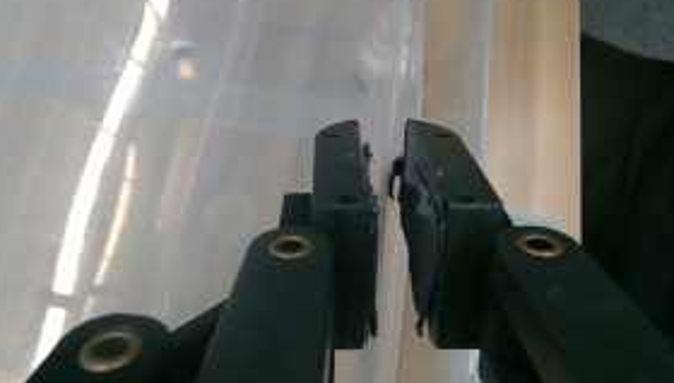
Give the depth of the spot at (198, 150) relative to the camera.
a: 29.1 centimetres b: 16.5 centimetres
a

Please tell me the depth of the spot at (83, 285) as seen from the camera.
a: 45.3 centimetres b: 26.8 centimetres
b

At what distance from the camera does the spot at (314, 44) appear?
a: 90.4 centimetres b: 31.1 centimetres c: 63.4 centimetres d: 44.4 centimetres
b

I'd like the distance from the camera to the spot at (92, 186).
a: 28.4 centimetres b: 18.4 centimetres
a

From where this photo was taken, how far away is the spot at (352, 196)?
a: 5.1 centimetres b: 8.8 centimetres
b

How much distance separates the camera from the spot at (246, 112)?
a: 17.6 centimetres b: 10.5 centimetres c: 50.3 centimetres d: 29.8 centimetres
d

Check whether the distance from the camera to the spot at (557, 66) is below 65 centimetres.
a: Yes b: No
a

